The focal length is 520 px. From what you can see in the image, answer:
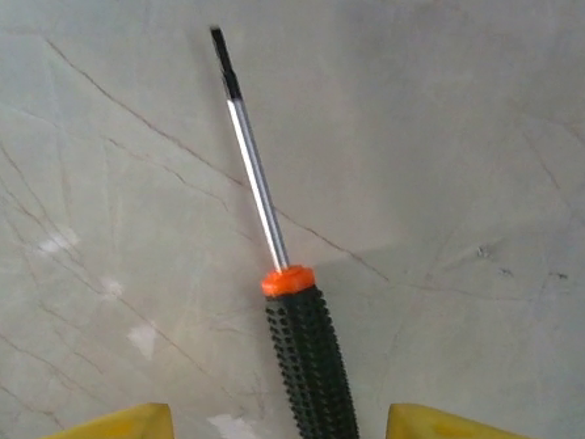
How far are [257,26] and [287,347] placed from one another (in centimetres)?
6.7

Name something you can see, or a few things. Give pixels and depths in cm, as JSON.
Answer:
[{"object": "table", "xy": [493, 118], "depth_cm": 10.9}, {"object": "screwdriver", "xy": [311, 380], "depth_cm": 10.4}]

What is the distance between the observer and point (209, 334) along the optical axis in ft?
0.37

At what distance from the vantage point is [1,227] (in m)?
0.11

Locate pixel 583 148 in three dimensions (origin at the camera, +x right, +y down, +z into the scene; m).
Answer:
(0.060, -0.015, 0.109)

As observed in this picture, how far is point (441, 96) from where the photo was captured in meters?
0.11

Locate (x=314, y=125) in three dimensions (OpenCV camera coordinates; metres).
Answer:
(0.004, -0.020, 0.109)

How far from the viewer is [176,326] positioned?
114mm

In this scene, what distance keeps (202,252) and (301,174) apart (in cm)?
2.7

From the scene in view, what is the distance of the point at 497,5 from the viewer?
0.350 ft

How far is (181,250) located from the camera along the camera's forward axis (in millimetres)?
112

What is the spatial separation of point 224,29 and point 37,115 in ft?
0.15

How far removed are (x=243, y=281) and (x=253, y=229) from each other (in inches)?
0.45

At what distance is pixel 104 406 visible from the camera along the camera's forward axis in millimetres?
116

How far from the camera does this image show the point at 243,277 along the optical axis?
113 mm
